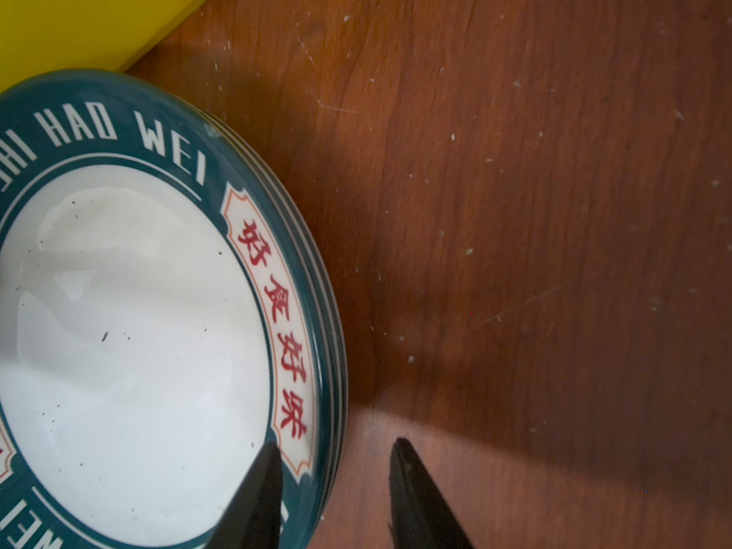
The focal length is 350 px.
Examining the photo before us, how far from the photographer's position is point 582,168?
114 millimetres

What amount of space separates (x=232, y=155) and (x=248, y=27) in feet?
0.221

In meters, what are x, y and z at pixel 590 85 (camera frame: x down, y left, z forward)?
(-0.054, -0.067, 0.110)

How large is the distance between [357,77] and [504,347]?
0.103 m

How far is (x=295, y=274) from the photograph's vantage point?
0.323 ft

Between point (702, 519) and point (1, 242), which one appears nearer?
point (702, 519)

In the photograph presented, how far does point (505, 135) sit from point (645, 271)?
0.057 metres

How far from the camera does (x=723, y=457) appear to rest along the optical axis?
11.5 cm

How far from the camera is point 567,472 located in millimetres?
125

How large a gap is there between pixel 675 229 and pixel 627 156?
0.024 m

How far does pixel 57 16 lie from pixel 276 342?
124 mm

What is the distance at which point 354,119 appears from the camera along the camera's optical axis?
0.415 ft

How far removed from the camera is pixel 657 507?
121 millimetres

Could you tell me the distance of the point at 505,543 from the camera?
13.3 cm

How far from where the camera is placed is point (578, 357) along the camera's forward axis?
0.120 m

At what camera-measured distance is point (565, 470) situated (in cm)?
12.5

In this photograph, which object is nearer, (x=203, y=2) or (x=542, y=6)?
(x=542, y=6)

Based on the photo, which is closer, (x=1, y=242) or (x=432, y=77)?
(x=432, y=77)

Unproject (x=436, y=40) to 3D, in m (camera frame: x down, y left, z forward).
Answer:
(-0.074, -0.023, 0.118)

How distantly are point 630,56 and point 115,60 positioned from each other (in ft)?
0.601

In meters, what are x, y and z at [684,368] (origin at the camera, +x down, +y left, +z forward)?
(0.026, -0.094, 0.115)
